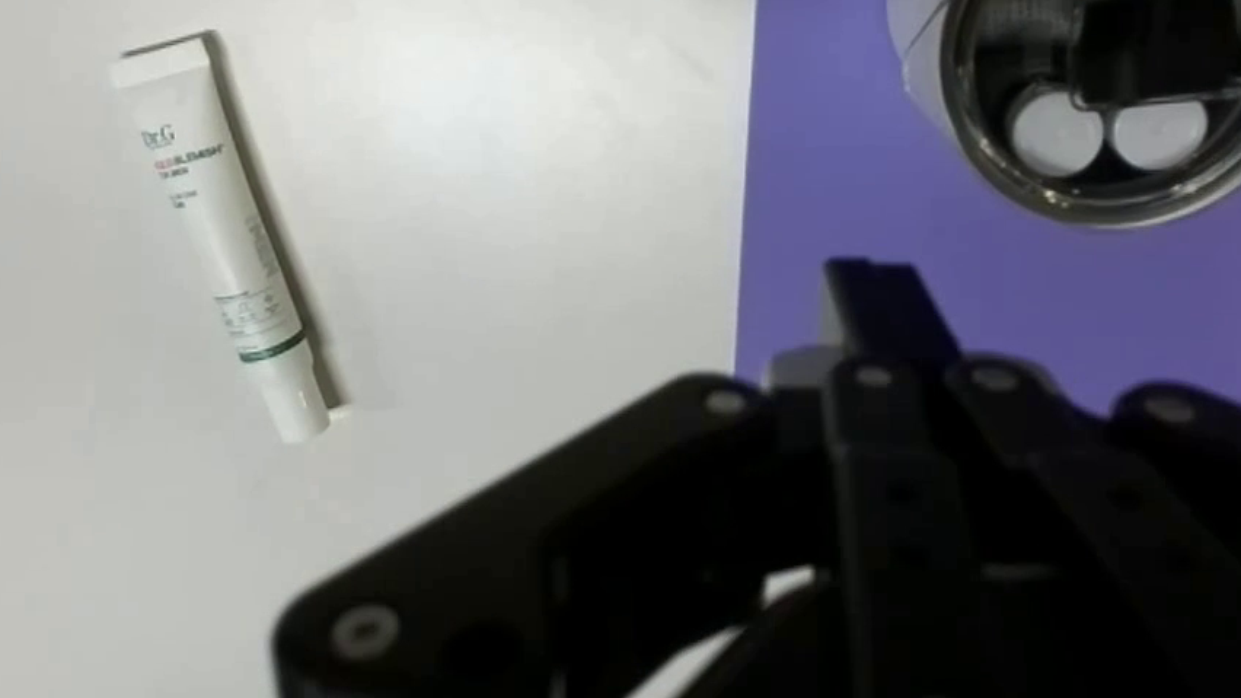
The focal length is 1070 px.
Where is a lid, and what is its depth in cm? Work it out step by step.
Pixel: (278, 373)
Opposite edges: (275, 354), (307, 439)
Size in the image = sqrt((307 - 275)^2 + (439 - 354)^2) = 91 px
Physical size: about 3.4 cm
Distance from the camera = focal length * physical size / size in the image = 1070 * 3.4 / 91 = 40.0 cm
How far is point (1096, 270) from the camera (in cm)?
36.5
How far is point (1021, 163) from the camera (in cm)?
25.9
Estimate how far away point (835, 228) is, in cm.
36.4
